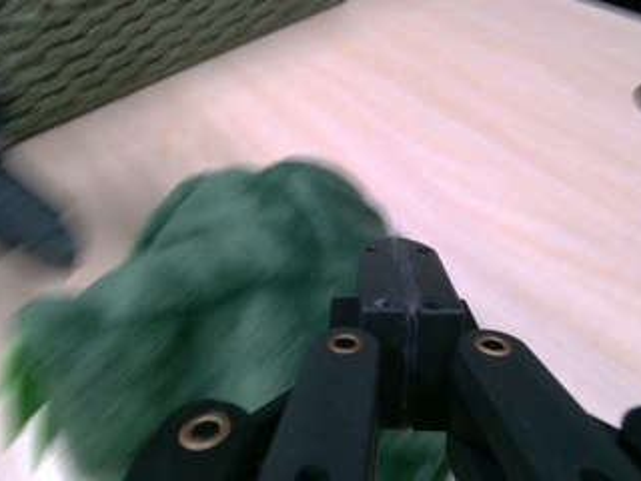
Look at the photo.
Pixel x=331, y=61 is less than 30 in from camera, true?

Yes.

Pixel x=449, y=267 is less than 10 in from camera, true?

Yes.

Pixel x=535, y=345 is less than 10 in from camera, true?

Yes.

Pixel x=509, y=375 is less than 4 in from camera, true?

Yes.

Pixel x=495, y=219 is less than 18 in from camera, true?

Yes.

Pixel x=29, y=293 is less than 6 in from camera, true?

No.

